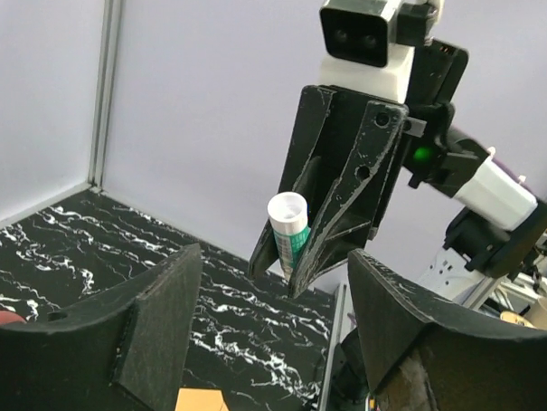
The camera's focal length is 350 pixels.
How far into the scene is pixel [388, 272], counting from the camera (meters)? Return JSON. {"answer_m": 0.112}
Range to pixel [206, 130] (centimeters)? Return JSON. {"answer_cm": 85.6}
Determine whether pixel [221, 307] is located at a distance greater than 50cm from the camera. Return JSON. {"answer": true}
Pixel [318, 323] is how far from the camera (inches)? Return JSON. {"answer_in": 30.8}
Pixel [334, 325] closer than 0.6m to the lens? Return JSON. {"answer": false}
